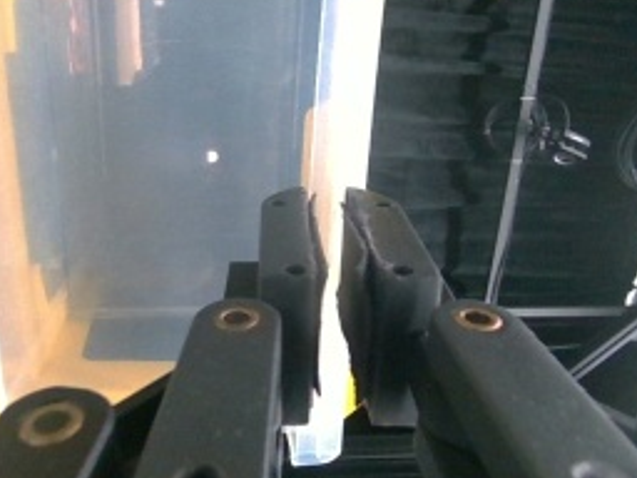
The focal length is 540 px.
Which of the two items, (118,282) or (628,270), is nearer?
(118,282)

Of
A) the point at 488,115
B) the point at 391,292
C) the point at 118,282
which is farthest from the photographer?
the point at 488,115

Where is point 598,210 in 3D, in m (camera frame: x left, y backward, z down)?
(-1.163, -2.328, -0.121)

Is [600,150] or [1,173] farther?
[600,150]

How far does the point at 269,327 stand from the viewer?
7.4cm

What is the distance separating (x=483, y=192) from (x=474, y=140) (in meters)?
0.217

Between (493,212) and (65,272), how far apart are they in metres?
2.206

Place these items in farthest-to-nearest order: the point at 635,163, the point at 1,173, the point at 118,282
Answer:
the point at 635,163 > the point at 118,282 > the point at 1,173

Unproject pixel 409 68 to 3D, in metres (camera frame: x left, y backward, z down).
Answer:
(-0.335, -2.019, -0.636)

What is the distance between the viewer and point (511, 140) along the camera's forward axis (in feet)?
7.031

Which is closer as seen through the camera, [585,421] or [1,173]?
[585,421]

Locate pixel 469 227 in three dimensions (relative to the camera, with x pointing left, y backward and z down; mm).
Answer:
(-606, -2240, -47)

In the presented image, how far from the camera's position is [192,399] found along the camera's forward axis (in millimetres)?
60

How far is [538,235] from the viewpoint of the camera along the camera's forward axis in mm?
2316

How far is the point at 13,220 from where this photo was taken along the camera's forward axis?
0.487ft

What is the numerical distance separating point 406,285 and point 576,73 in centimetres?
232.1

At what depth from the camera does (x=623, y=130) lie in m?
1.240

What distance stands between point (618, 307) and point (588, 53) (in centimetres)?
110.6

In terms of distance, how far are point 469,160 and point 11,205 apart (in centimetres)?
213.6

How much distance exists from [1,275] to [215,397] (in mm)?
112

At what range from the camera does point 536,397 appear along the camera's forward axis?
0.205ft

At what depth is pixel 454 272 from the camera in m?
2.295

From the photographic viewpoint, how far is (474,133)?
2.125 metres
